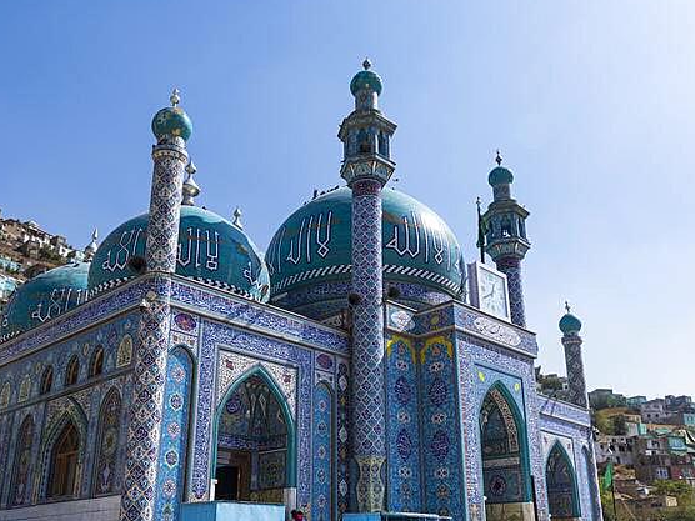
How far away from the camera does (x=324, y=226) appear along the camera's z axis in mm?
22520

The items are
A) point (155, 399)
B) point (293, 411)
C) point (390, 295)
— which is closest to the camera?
point (155, 399)

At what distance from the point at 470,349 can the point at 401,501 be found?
449cm

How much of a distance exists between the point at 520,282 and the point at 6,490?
16.5 metres

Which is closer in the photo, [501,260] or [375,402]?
[375,402]

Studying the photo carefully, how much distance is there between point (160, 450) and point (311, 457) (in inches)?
161

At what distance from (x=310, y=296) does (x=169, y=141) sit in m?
7.18

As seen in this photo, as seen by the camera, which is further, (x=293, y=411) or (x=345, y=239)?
(x=345, y=239)

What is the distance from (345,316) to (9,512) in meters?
9.74

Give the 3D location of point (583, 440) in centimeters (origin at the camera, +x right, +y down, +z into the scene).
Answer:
(850, 651, 2533)

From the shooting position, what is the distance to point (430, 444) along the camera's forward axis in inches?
705

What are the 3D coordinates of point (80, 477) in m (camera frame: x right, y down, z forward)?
(-5.70, 4.65, 14.73)

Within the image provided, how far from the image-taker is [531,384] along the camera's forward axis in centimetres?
2088

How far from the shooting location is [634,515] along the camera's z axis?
186 feet

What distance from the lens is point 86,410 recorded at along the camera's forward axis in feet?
50.8

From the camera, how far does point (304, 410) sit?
54.8 feet

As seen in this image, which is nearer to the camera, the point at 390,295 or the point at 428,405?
the point at 428,405

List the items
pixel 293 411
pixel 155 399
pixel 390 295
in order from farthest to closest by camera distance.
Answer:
pixel 390 295, pixel 293 411, pixel 155 399

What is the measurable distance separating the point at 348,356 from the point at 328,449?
256cm

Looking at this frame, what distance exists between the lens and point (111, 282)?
19.4m

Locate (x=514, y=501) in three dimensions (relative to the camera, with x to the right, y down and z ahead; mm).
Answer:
(4758, 6884, 19823)

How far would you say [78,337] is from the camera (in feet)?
54.3

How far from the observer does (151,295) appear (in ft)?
46.8
